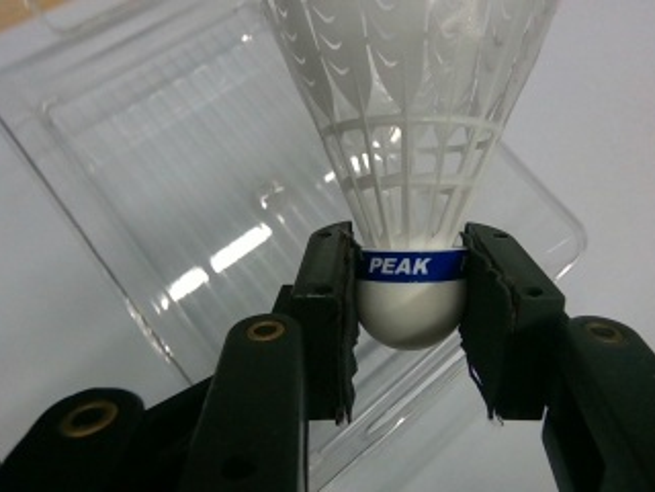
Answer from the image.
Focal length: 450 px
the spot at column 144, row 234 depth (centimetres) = 25
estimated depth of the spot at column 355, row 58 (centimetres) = 7
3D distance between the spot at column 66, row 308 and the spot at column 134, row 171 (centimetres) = 8
